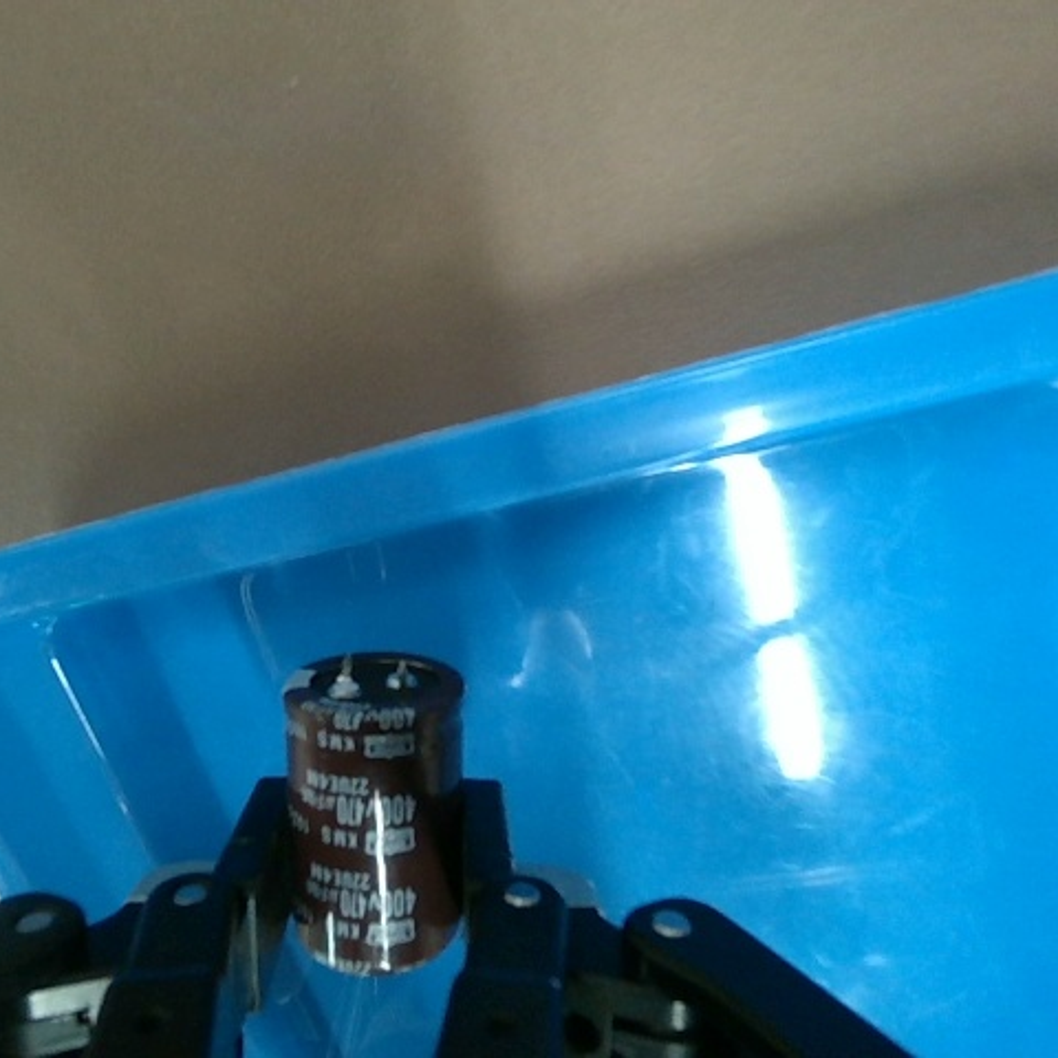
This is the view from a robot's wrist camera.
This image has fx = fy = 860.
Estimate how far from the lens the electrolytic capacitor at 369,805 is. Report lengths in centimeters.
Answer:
12.9 cm
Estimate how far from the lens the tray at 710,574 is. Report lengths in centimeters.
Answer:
16.4 cm
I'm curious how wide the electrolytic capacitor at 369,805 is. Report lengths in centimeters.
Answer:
2.6 cm
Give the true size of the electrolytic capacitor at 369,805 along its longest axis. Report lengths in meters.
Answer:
0.050 m
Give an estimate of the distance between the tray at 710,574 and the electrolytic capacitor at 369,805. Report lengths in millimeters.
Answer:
79 mm
